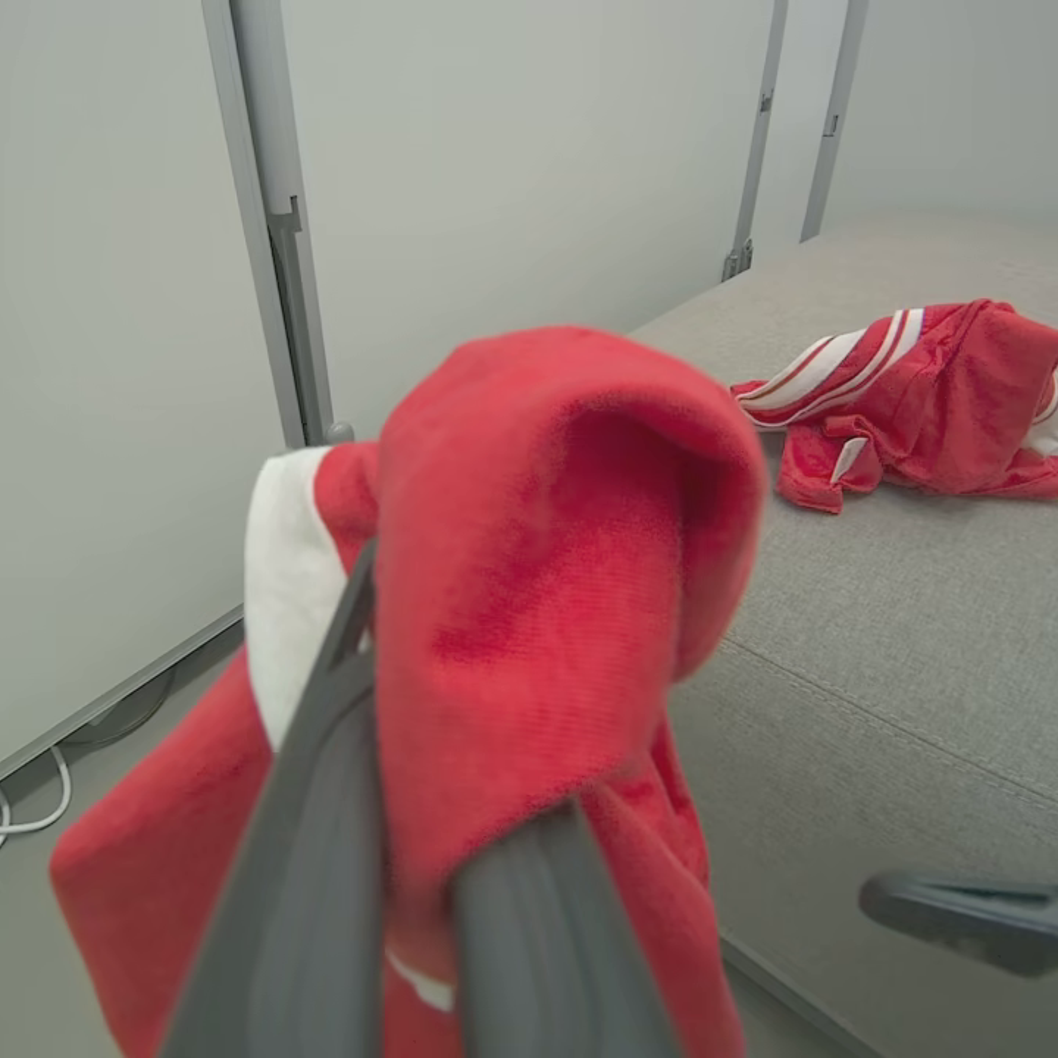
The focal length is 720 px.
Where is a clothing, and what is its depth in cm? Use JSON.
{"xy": [919, 398], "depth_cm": 41.8}
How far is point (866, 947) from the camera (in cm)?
38.3
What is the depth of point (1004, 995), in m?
0.34
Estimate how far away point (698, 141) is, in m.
1.20
